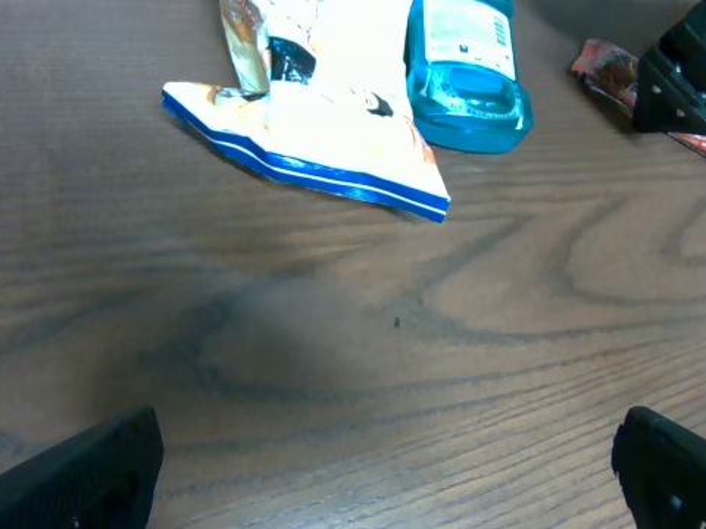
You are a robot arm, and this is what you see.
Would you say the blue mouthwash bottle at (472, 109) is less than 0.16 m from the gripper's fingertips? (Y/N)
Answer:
N
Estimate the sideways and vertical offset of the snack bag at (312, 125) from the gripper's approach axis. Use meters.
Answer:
0.033 m to the left, 0.034 m up
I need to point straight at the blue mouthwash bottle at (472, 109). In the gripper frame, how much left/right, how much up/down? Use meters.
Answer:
0.048 m to the right, 0.034 m up
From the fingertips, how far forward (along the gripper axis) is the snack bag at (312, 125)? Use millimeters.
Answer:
about 151 mm
